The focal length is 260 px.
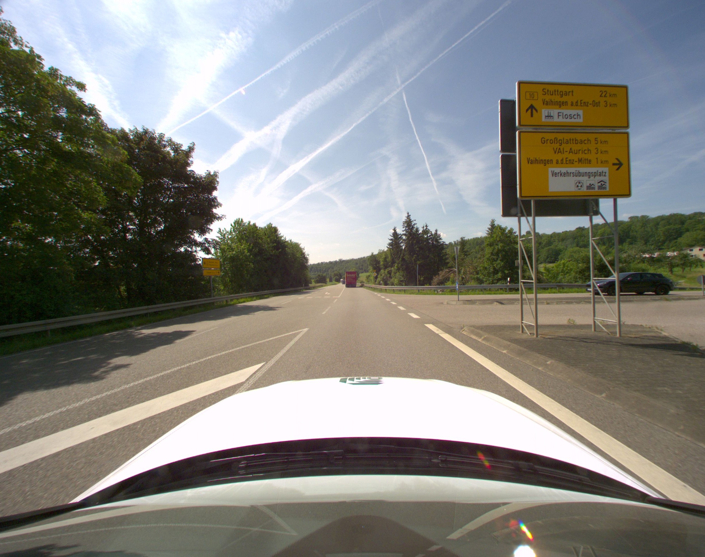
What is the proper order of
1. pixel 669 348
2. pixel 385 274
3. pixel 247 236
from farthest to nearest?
pixel 385 274, pixel 247 236, pixel 669 348

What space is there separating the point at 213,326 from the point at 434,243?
4544cm

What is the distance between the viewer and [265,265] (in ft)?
114

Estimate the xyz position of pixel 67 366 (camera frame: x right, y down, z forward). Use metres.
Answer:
(-5.76, 1.75, 5.24)

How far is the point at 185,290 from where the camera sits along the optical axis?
58.5 feet

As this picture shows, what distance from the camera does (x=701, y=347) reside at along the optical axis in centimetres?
505

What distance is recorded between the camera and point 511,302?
14481mm

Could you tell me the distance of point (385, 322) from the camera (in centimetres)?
912

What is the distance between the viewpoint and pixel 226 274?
27574 mm

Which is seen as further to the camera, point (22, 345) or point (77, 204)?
point (77, 204)

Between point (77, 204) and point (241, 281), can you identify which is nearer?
point (77, 204)

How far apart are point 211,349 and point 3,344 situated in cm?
790

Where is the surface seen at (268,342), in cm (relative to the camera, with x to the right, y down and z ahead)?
(-218, 158, 643)

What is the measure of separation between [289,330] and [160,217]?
13952mm

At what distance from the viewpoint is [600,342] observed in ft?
17.8

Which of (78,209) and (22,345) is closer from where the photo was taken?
(22,345)

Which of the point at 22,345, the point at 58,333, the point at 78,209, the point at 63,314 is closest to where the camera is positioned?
the point at 22,345

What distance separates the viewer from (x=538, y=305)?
1343cm

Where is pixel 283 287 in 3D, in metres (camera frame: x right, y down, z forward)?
(-12.63, 1.77, 45.13)

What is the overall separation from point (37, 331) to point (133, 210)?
31.3 ft

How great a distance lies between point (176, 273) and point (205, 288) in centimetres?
252

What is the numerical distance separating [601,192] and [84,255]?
61.6 ft

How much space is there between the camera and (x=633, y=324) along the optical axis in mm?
7540
